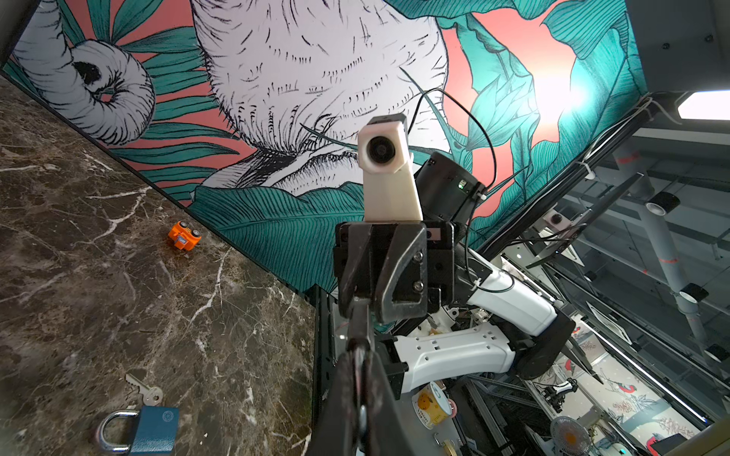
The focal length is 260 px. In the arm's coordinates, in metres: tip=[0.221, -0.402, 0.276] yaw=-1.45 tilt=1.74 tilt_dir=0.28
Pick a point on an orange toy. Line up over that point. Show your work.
Orange toy: pixel (183, 235)
Going straight down, the gripper lands: below the image
Gap right in the image ≈ -0.172 m
Gap up in the image ≈ 0.328 m
Image right, in the arm's axes = (cos(yaw), sin(yaw)) = (cos(-1.45), sin(-1.45)) = (0.121, -0.993)
Image up, in the arm's axes = (-sin(yaw), cos(yaw)) = (0.993, 0.121)
Move = gap right × image right + gap up × image up = -0.172 × (0.121, -0.993) + 0.328 × (0.993, 0.121) = (0.305, 0.210) m
Target = tip + move = (0.221, -0.402) + (0.305, 0.210) = (0.526, -0.192) m
Length of the move = √(0.305² + 0.210²) = 0.370 m
Already lined up (within 0.02 m)? 0.370 ≥ 0.02, so no
